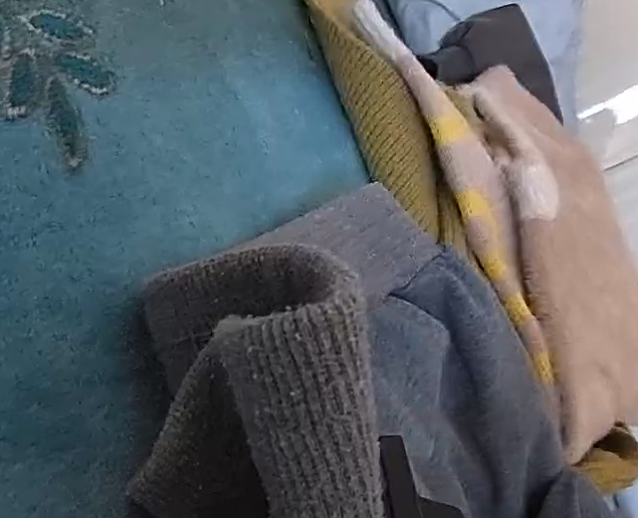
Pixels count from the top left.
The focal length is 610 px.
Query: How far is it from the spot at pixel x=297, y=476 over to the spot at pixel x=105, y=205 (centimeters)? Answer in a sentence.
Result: The actual distance between the spot at pixel x=297, y=476 and the spot at pixel x=105, y=205 is close to 9.1 centimeters.
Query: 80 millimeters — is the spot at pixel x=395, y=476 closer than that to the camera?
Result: No
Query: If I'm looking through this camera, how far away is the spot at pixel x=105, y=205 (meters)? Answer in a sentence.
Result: Along the camera's viewing axis, the spot at pixel x=105, y=205 is 0.148 meters out.
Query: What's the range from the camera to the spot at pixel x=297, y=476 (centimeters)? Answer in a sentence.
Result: From the lens, the spot at pixel x=297, y=476 is about 9.0 centimeters away.
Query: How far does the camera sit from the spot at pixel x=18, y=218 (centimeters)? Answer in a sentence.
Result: The spot at pixel x=18, y=218 is at a depth of 12.1 centimeters.
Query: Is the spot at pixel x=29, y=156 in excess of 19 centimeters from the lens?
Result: No
